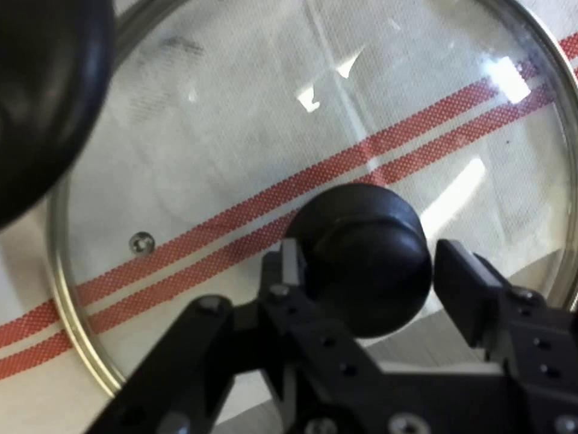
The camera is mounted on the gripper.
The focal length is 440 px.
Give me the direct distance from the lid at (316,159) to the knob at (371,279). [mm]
approx 65 mm
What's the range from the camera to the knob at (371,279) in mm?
155 mm from the camera.
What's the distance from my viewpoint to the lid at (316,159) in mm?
Roughly 196 mm.
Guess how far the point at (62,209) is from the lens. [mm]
It's roughly 187 mm from the lens.
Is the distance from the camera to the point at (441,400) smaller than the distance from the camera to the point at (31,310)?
yes
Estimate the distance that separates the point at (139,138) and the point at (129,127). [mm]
Roughly 6 mm.
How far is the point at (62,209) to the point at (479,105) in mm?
The distance is about 188 mm.
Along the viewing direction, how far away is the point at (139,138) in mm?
Looks like 185 mm.
